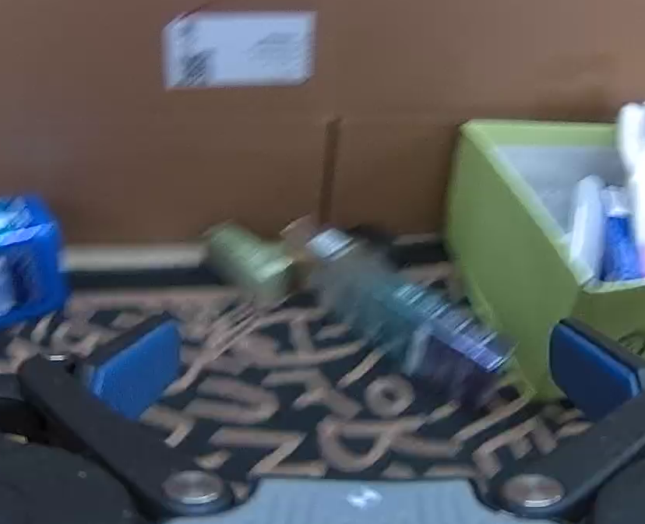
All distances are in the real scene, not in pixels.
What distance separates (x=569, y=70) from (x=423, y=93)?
11.1cm

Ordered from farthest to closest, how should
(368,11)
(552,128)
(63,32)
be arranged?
1. (552,128)
2. (368,11)
3. (63,32)

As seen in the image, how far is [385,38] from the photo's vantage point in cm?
32.1

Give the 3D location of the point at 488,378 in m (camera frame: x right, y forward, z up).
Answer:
(0.082, 0.278, -0.060)

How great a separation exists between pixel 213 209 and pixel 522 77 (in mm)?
224

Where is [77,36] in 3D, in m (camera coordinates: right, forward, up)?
(-0.138, 0.283, 0.120)

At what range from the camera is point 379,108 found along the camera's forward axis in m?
0.350

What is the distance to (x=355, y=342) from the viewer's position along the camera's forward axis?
1.073ft

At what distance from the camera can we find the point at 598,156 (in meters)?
0.387

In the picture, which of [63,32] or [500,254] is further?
[500,254]

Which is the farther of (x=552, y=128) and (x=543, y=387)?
(x=552, y=128)

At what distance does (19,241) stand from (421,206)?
0.266 m

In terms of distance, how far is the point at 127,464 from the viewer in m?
0.069

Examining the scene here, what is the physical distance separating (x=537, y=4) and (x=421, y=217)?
17.0 centimetres

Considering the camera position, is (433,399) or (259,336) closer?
(433,399)

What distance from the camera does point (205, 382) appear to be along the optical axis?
0.966 feet

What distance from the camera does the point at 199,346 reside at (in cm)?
31.3

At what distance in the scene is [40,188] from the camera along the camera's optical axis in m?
0.337

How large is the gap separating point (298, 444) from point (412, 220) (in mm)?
200

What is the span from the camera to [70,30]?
0.919 ft

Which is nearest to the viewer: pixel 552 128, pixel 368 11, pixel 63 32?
pixel 63 32

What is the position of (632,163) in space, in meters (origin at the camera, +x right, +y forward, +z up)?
(0.208, 0.347, 0.062)

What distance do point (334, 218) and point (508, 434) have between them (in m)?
0.189
